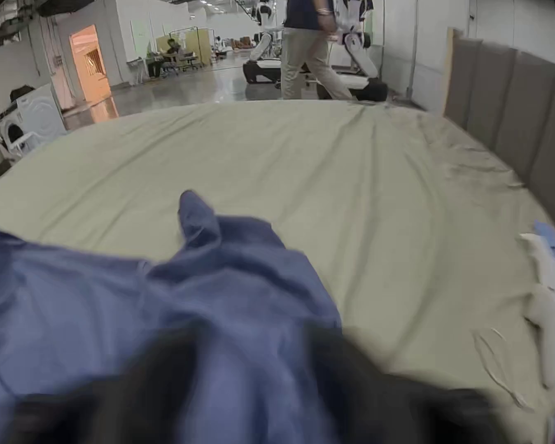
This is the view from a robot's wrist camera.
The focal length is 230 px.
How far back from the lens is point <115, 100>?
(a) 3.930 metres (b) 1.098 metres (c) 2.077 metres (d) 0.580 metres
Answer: a
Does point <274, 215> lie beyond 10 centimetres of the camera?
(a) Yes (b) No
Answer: a
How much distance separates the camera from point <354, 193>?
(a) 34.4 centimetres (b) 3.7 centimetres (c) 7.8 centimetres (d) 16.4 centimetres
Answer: a
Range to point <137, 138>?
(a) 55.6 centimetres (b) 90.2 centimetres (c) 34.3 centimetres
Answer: a
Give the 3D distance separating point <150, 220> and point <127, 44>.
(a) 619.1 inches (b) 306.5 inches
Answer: b
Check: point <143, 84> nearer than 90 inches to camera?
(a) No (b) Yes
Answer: a
